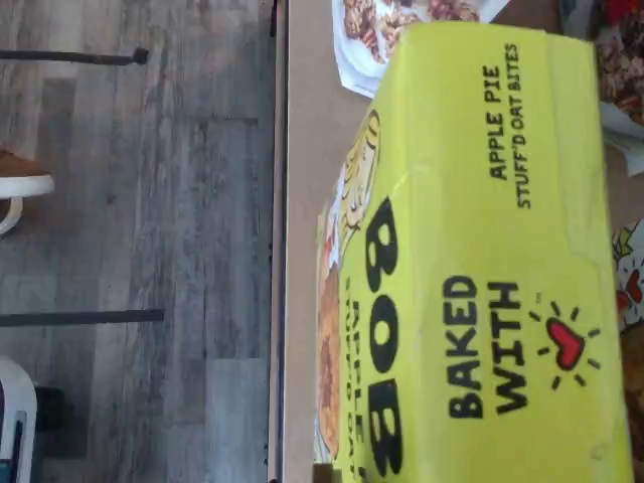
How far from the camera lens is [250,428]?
91.7cm

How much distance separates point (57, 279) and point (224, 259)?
25.4 cm

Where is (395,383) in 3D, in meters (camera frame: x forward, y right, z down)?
(0.132, 0.014, 0.028)

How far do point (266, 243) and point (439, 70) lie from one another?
2.845ft

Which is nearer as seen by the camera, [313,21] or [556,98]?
[556,98]

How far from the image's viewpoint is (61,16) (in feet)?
3.498

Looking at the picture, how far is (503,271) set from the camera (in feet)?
0.419

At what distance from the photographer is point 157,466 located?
0.888 m

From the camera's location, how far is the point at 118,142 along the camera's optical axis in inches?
39.91

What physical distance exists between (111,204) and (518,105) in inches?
36.80

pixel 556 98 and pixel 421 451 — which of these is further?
pixel 556 98

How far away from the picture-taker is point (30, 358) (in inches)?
35.73

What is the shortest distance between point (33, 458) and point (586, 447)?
0.925 metres

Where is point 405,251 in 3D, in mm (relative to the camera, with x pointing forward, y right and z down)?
(133, 16, 0)

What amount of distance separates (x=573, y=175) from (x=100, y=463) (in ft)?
2.944

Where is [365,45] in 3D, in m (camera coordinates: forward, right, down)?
(0.275, 0.016, -0.093)

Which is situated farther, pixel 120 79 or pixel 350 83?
pixel 120 79

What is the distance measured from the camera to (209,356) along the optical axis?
93.8 cm

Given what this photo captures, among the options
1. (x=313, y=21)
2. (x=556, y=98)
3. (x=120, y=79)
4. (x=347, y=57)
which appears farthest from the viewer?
(x=120, y=79)

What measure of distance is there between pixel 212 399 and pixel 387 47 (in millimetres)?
756

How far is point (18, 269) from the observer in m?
0.939

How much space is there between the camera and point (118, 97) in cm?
103.5

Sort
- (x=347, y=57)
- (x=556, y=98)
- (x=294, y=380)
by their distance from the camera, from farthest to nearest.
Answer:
(x=347, y=57), (x=294, y=380), (x=556, y=98)
